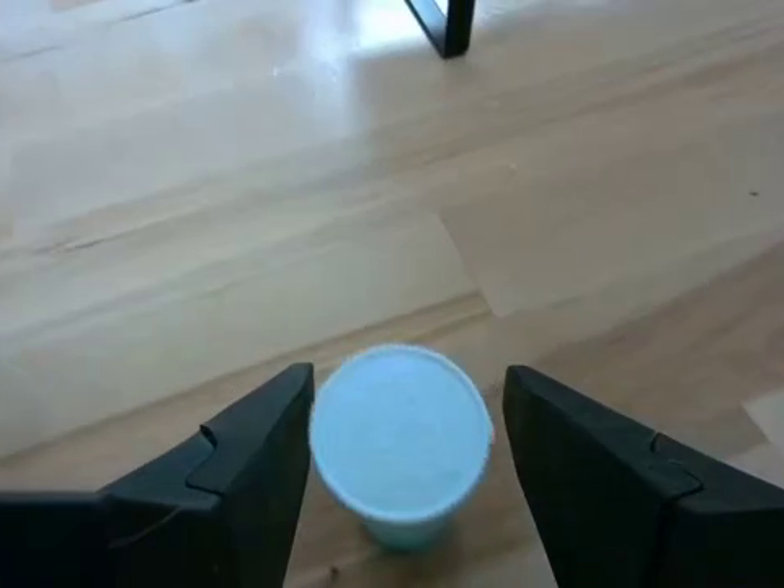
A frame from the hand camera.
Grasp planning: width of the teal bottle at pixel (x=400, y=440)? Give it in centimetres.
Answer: ~2.5 centimetres.
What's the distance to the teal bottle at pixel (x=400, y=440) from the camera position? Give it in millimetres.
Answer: ~73 millimetres.
